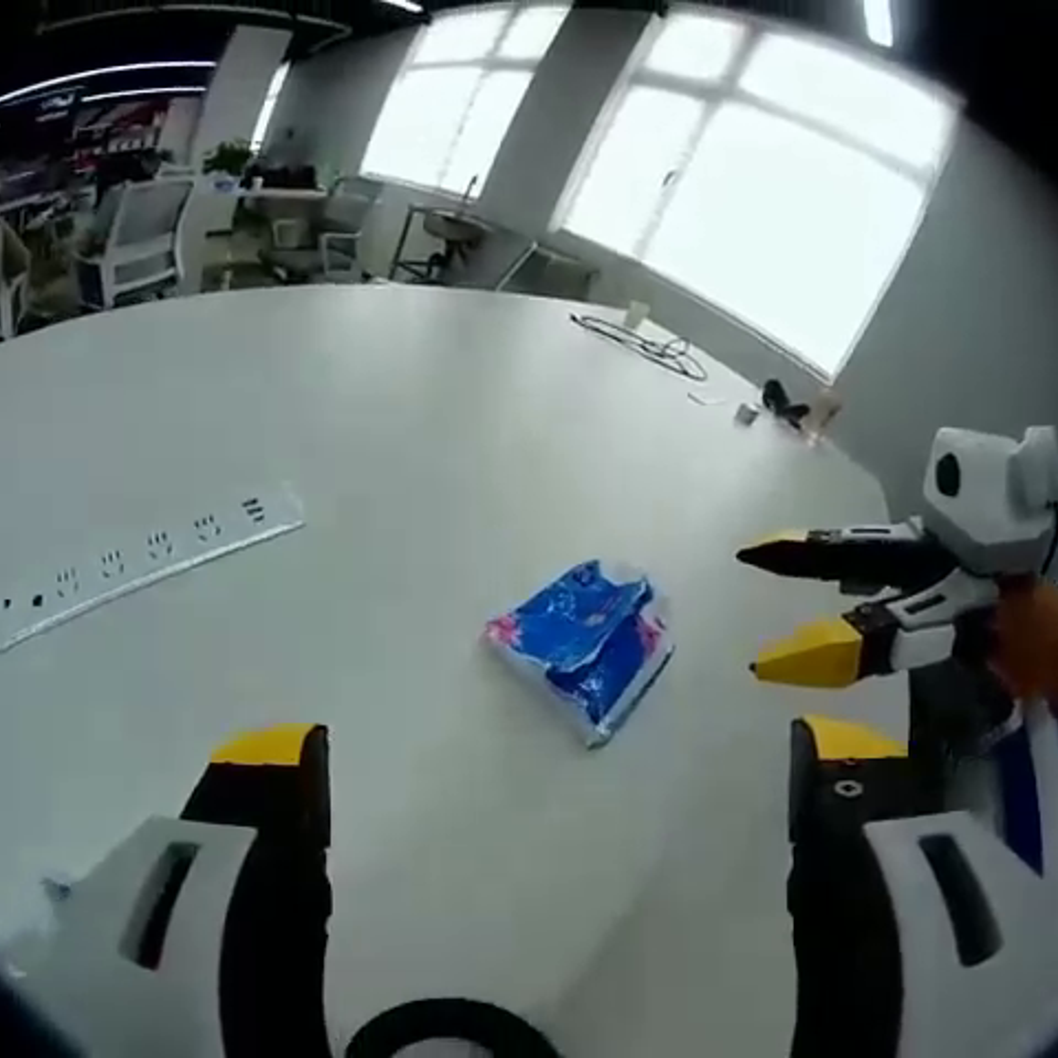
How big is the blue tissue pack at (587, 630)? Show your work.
Physical span: about 10.7 cm
Edge pixels: (545, 588), (644, 688)
Span in pixels = sqrt((644 - 545)^2 + (688 - 588)^2) = 141 px
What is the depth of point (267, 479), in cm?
33.1
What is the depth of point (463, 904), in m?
0.170
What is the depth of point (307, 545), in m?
0.303
